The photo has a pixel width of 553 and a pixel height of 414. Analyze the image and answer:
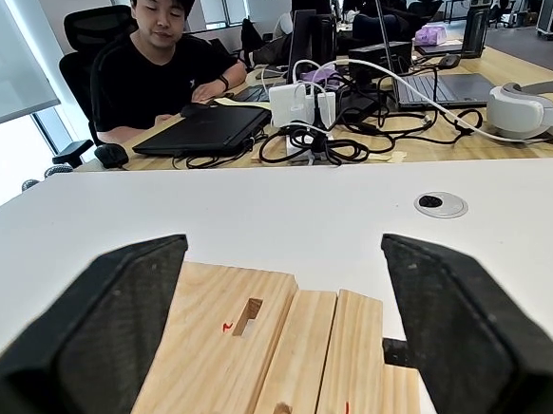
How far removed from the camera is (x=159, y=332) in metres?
0.081

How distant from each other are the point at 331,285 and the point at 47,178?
0.656m

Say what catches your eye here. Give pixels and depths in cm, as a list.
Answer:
- board [222, 358]: 19.8 cm

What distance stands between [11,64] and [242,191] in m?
1.661

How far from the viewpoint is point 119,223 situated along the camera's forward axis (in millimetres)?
426

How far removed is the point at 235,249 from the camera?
33.6 cm

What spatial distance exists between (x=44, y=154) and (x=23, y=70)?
0.442m

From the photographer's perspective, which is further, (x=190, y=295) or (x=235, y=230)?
(x=235, y=230)

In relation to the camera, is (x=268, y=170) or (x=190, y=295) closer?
(x=190, y=295)

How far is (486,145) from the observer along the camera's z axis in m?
0.486

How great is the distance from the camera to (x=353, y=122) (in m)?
0.678

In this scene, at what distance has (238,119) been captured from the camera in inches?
30.39

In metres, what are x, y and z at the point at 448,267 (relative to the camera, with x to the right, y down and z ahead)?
(0.040, 0.014, 0.066)

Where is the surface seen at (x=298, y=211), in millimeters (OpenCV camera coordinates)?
(30, 6, 385)

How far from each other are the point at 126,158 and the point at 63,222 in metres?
0.251

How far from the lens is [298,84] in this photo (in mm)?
599

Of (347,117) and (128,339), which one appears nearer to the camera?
(128,339)

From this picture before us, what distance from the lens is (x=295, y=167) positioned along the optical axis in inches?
19.85
